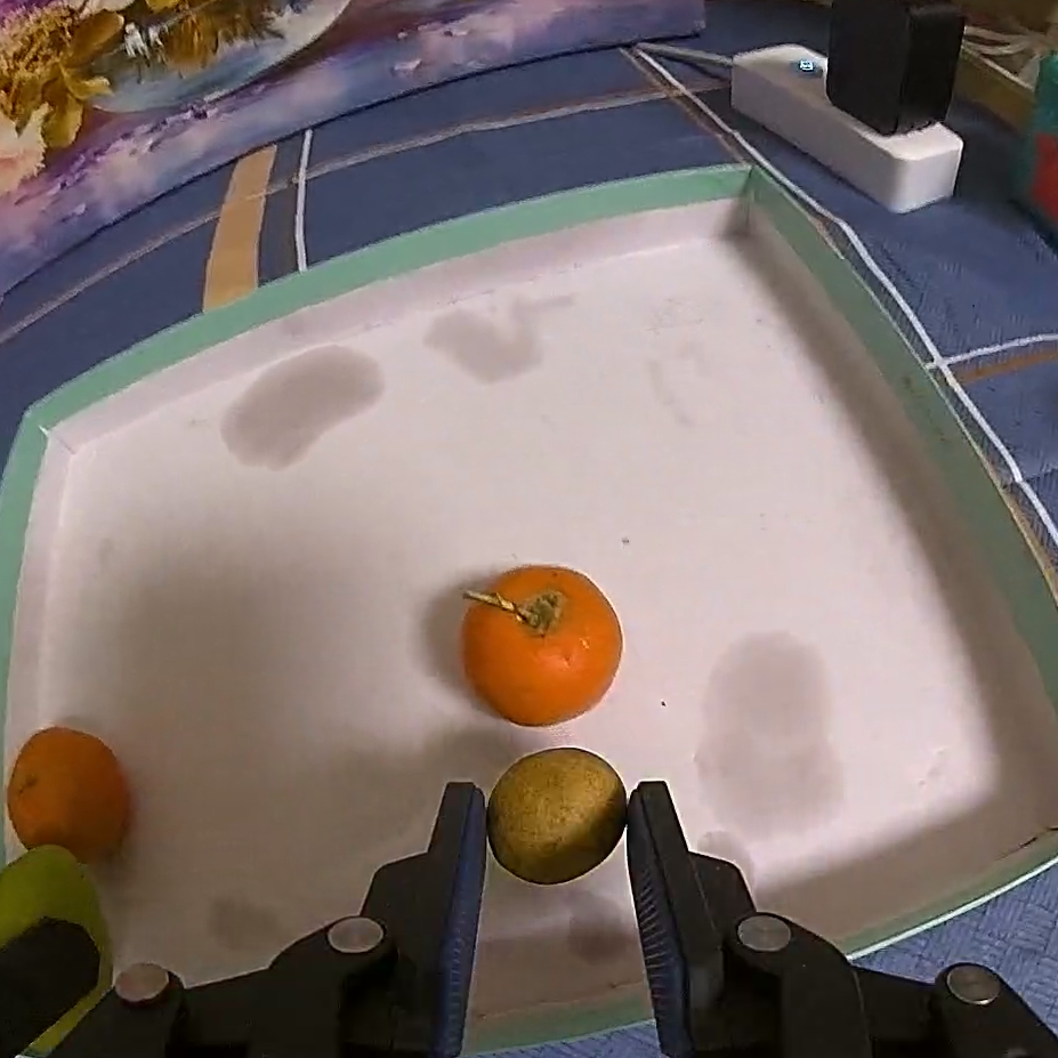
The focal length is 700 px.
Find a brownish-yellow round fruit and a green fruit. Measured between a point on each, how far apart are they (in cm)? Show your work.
Brownish-yellow round fruit: pixel (554, 805), depth ≈ 11.1 cm
Green fruit: pixel (40, 887), depth ≈ 11.7 cm
Offset across the image ≈ 11.8 cm
Depth offset = 11.7 − 11.1 = 0.6 cm
Straight-line distance = √(offset across the image² + depth offset²) = √(11.8² + 0.6²) = 11.8 cm
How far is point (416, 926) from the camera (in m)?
0.075
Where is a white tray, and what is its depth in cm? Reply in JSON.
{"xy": [649, 387], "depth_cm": 20.0}
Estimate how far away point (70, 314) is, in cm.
27.9
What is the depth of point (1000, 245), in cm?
21.2
